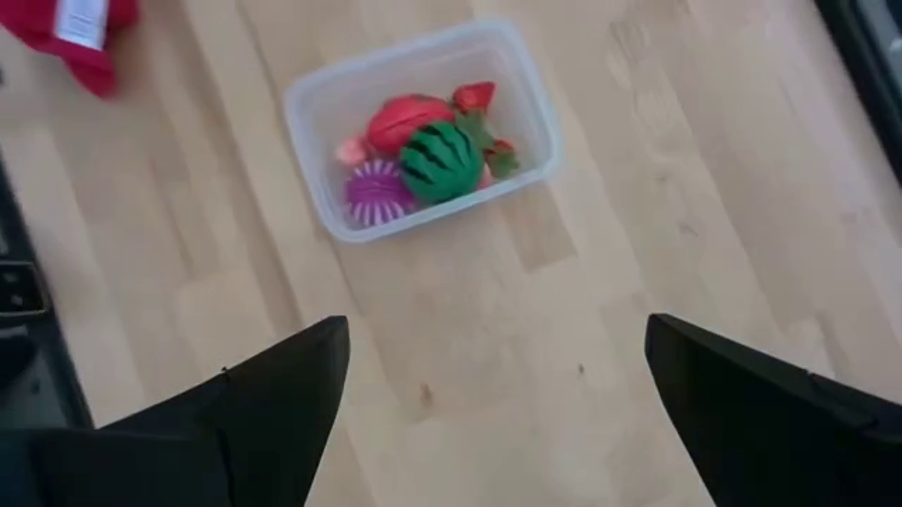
Before I do anything, I need to know how wide the green striped watermelon ball near (440,159) is. (in cm) Answer in a sentence.
Side to side, the width of the green striped watermelon ball near (440,159) is about 6 centimetres.
The purple striped ball near (375,190) is how far from the green striped watermelon ball near (440,159)? (in cm) Answer in a sentence.
As the crow flies, the green striped watermelon ball near (440,159) to the purple striped ball near (375,190) is 6 centimetres.
What's the range from the camera to the green striped watermelon ball near (440,159)? (in cm) Answer in a sentence.
The range from the camera to the green striped watermelon ball near (440,159) is 31 centimetres.
